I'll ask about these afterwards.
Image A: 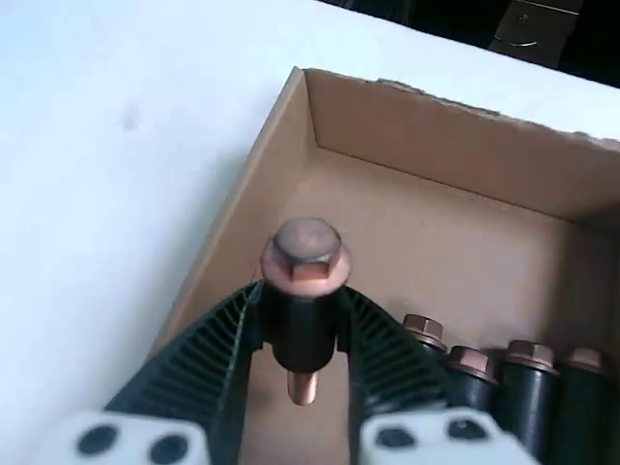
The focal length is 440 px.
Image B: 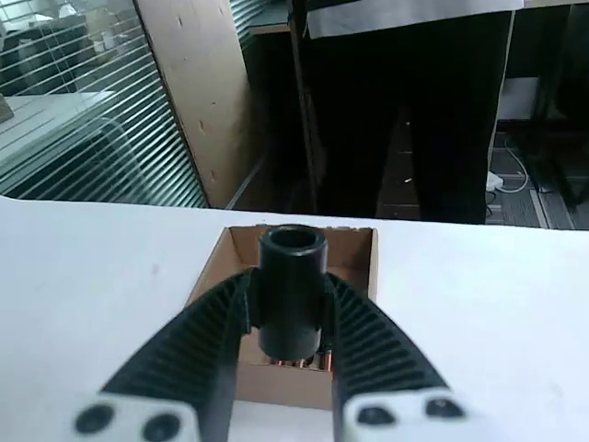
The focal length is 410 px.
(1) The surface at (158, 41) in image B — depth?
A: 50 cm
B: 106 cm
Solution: B
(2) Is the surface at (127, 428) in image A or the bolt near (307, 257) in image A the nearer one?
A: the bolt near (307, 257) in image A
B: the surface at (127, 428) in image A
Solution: B
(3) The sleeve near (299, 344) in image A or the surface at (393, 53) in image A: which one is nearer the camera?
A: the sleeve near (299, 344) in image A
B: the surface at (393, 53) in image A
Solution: A
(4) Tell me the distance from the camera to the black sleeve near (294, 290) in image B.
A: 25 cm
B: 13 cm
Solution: B
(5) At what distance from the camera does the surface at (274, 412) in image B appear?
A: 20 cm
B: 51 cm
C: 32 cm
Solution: C
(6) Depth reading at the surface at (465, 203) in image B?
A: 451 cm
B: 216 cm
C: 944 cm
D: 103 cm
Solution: D
